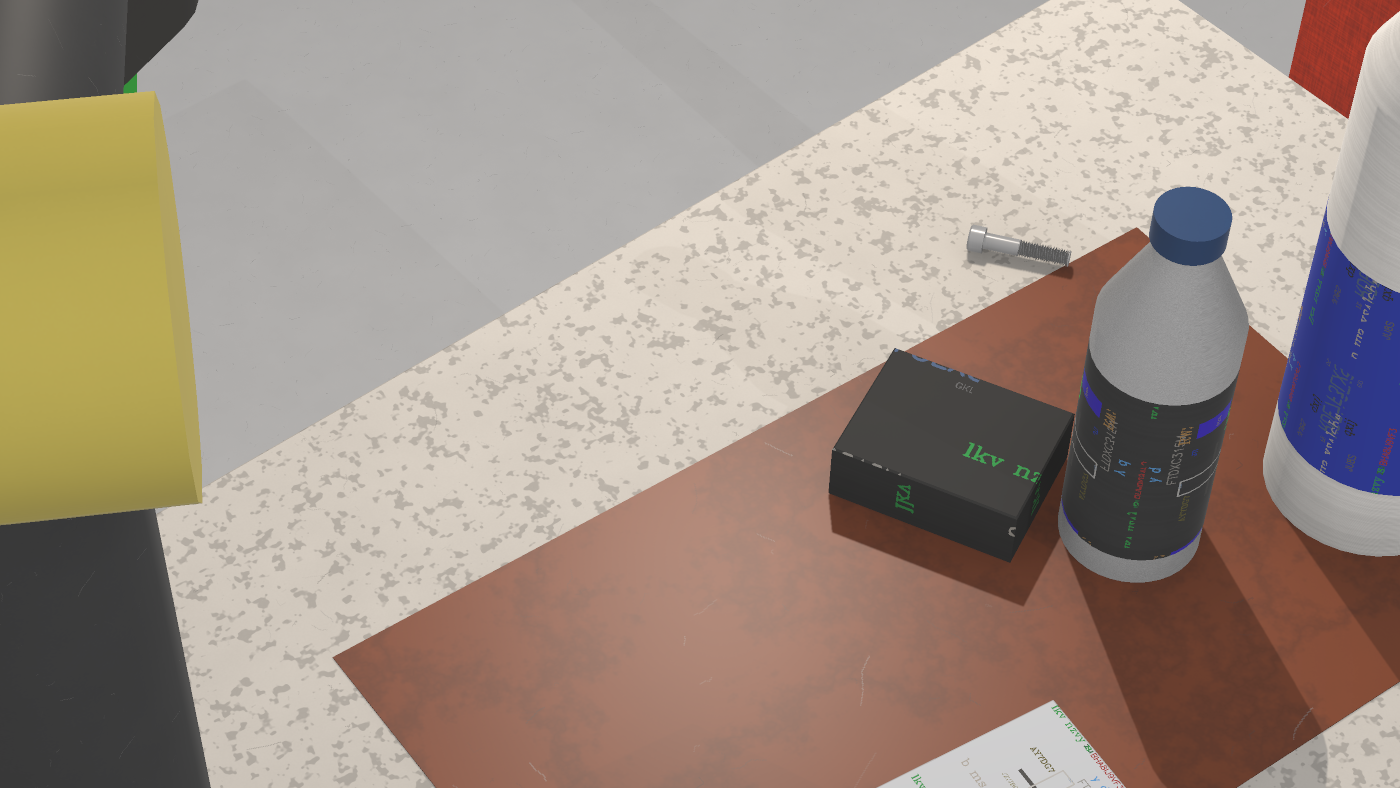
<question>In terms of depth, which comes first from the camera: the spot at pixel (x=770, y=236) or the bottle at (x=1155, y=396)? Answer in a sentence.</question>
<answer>Comparing the spot at pixel (x=770, y=236) and the bottle at (x=1155, y=396), the smaller distance from the camera belongs to the bottle at (x=1155, y=396).</answer>
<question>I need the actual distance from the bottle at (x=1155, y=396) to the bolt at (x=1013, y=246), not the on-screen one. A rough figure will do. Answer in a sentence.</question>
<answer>Measured point to point, the bottle at (x=1155, y=396) and the bolt at (x=1013, y=246) are 0.2 m apart.</answer>
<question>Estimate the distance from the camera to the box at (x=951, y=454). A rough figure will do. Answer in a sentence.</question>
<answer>The distance from the camera to the box at (x=951, y=454) is 1.3 m.</answer>
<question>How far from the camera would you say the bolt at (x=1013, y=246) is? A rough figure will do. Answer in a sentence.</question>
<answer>Relative to the camera, the bolt at (x=1013, y=246) sits at a depth of 1.4 m.</answer>
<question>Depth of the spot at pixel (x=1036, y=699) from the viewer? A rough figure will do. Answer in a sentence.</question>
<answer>The spot at pixel (x=1036, y=699) lies at roughly 1.2 m from the camera.</answer>
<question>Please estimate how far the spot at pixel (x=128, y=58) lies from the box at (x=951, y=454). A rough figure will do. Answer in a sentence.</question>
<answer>The distance separating the spot at pixel (x=128, y=58) and the box at (x=951, y=454) is roughly 0.4 m.</answer>
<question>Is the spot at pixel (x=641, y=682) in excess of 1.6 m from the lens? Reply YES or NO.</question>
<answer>NO.</answer>
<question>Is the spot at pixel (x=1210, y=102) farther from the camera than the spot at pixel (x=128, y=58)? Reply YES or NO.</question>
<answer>YES.</answer>
